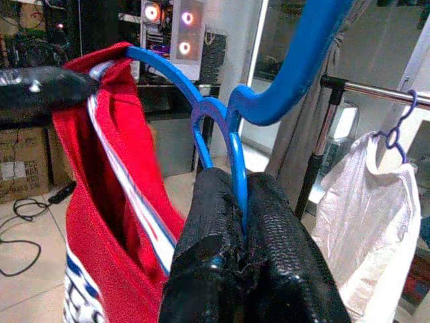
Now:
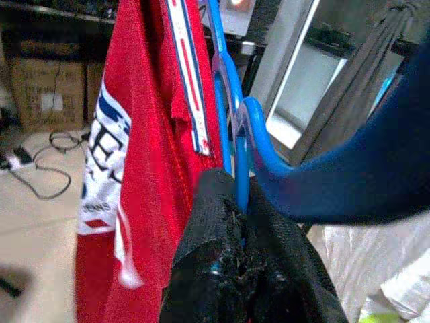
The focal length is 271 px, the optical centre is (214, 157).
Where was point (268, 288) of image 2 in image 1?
on the gripper
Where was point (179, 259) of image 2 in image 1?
on the gripper
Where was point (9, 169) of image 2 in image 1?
out of view
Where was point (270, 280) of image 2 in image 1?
on the gripper
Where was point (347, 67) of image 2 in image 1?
hidden
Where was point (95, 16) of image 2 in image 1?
hidden
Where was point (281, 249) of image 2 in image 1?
on the gripper
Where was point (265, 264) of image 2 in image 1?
on the gripper
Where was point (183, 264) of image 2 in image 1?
on the gripper
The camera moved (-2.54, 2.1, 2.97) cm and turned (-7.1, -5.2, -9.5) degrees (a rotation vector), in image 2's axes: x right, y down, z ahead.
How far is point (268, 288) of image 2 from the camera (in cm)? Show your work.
Same point in image 1: it moves with the camera, so can't triangulate
Estimated depth ≈ 5.9 cm
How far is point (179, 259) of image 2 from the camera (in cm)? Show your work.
Same point in image 1: it moves with the camera, so can't triangulate
Estimated depth ≈ 6.2 cm
